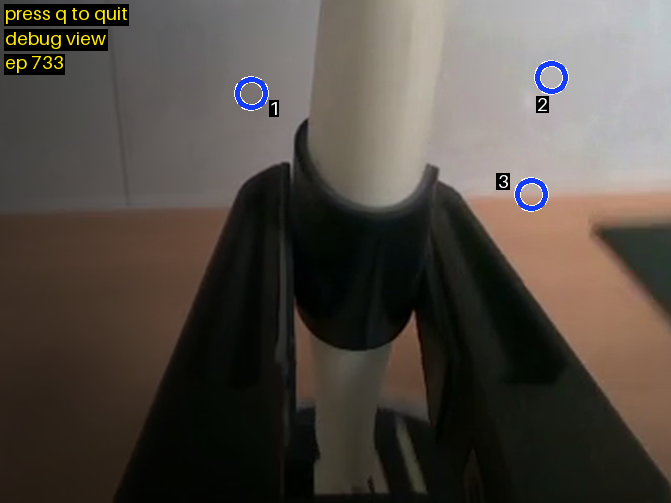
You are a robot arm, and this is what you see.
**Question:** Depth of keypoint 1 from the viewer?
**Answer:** Approximately 25.4 in

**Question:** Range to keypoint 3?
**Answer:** Approximately 28.8 in

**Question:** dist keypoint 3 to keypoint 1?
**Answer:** Approximately 13.0 in

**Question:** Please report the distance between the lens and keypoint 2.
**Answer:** Approximately 25.6 in

